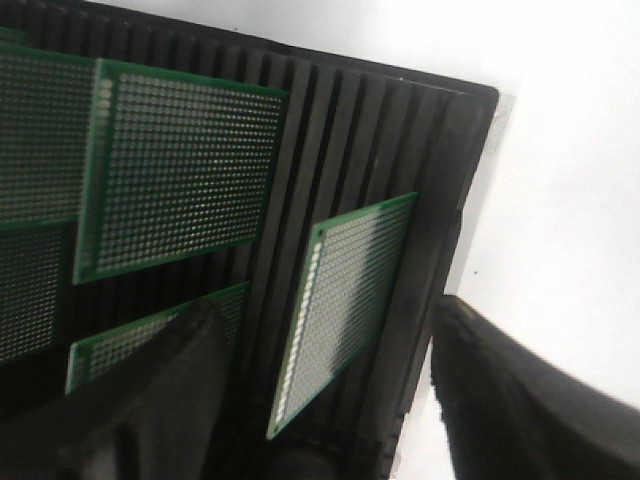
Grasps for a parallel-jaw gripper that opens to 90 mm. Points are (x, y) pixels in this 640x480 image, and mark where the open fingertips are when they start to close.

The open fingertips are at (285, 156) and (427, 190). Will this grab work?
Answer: No

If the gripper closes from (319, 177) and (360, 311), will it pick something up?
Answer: No

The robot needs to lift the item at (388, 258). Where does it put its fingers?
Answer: [[277, 278], [385, 310]]

